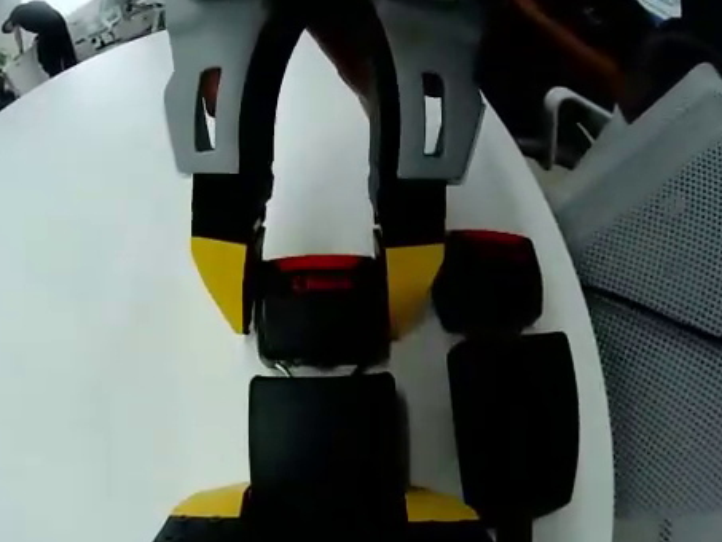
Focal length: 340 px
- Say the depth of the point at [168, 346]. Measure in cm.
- 13.4 centimetres
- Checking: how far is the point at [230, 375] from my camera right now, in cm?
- 13.1 centimetres
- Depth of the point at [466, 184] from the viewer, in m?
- 0.207 metres
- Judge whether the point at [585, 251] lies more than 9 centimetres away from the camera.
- yes
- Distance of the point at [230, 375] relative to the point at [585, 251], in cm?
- 22.9 centimetres
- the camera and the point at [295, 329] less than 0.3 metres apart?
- yes
